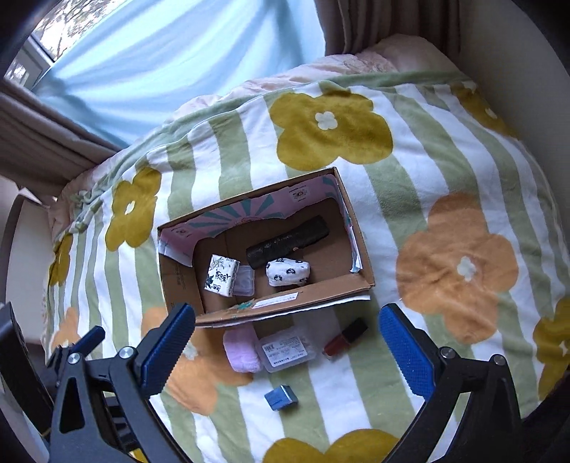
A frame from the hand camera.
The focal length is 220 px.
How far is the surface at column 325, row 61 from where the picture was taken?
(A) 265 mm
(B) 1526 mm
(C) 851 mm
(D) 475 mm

D

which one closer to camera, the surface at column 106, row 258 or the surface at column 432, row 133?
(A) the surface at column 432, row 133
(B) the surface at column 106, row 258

A

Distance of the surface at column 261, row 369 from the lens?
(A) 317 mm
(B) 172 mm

A

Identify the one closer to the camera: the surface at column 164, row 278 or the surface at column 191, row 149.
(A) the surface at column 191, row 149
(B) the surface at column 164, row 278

B

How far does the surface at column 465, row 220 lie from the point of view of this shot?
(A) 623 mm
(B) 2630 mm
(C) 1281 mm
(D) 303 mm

D

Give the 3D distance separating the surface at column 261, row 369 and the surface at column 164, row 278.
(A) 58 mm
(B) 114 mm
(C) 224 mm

C

